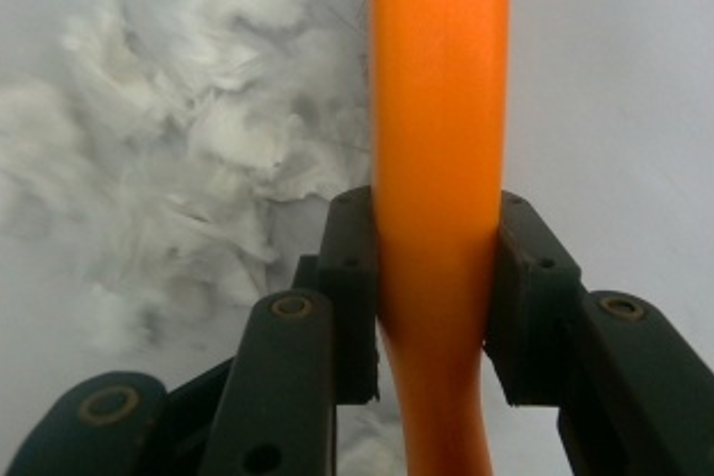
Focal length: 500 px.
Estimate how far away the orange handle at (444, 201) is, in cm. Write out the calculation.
Real span ≈ 2.2 cm
Edges: (374, 201), (500, 201)
Apparent span = 500 - 374 = 126 px
Depth = focal length · real span / apparent span = 500 · 2.2 / 126 = 8.7 cm
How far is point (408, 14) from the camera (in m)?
0.078
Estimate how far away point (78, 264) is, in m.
0.165
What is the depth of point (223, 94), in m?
0.166
